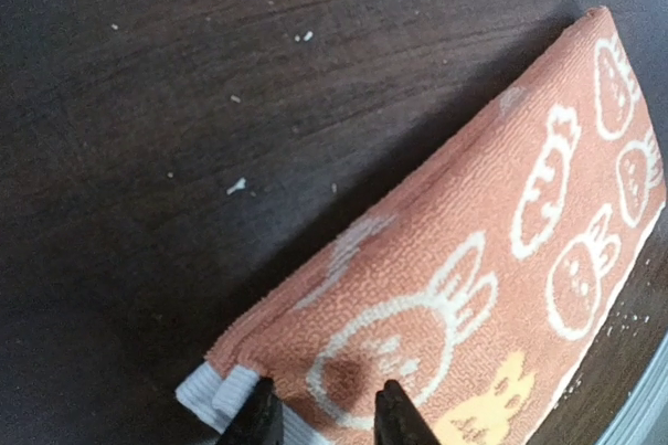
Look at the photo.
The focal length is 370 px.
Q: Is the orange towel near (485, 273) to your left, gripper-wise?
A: No.
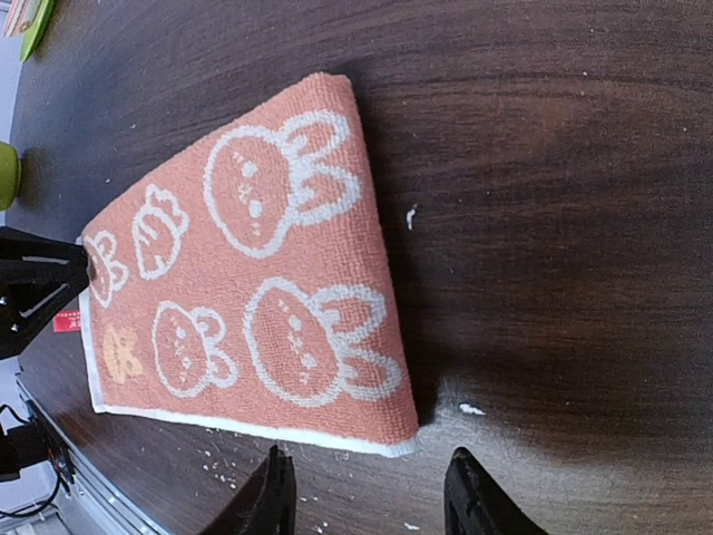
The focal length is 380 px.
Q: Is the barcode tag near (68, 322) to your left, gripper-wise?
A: Yes.
